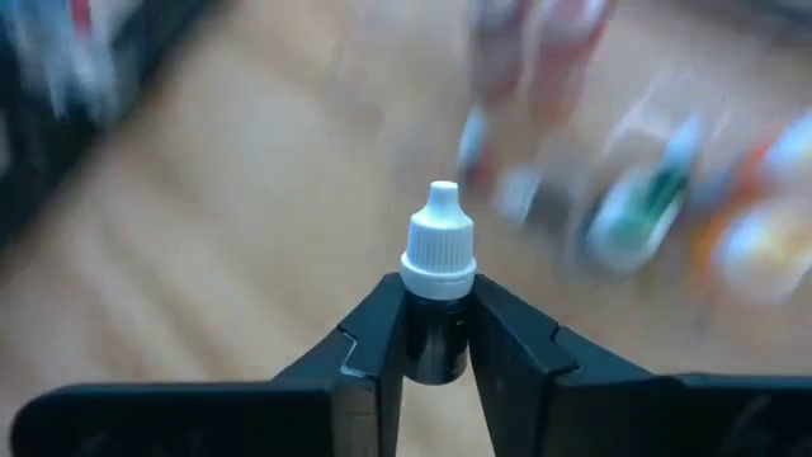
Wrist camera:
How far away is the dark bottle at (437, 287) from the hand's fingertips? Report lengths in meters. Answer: 0.019 m
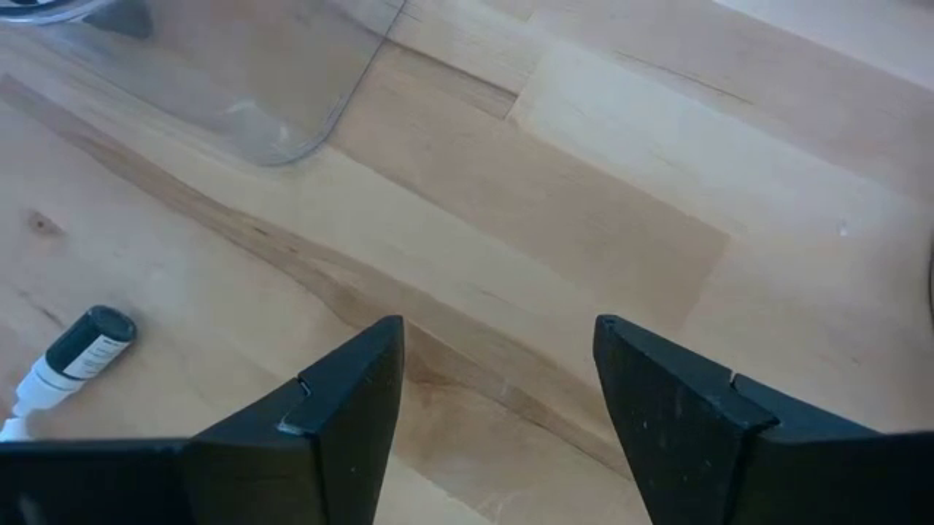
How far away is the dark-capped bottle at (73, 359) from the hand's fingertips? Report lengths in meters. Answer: 0.169 m
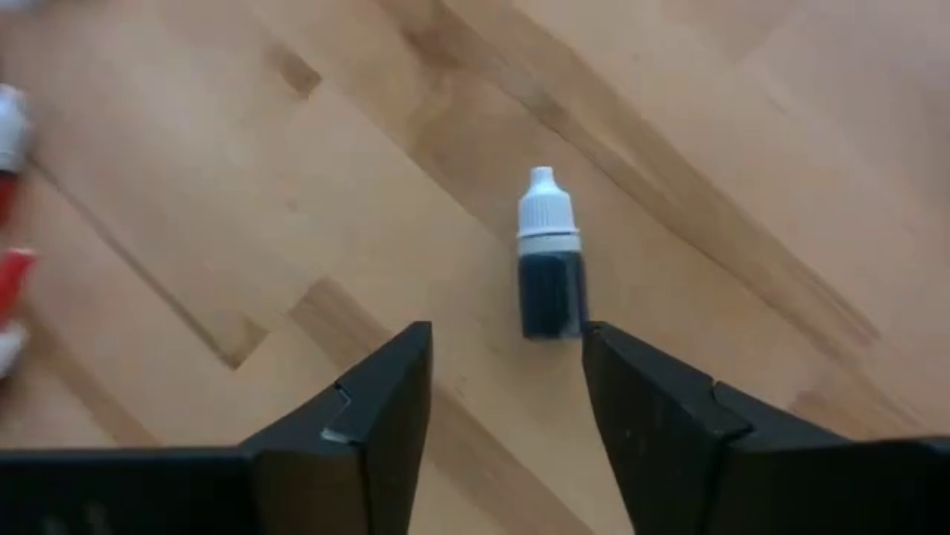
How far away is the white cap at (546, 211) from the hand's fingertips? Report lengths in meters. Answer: 0.045 m
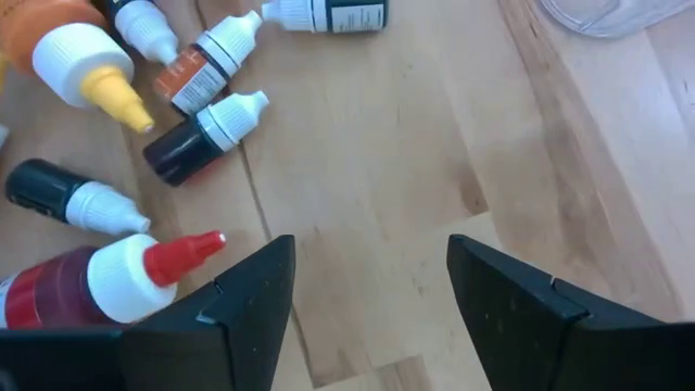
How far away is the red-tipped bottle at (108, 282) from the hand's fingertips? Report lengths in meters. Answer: 0.086 m
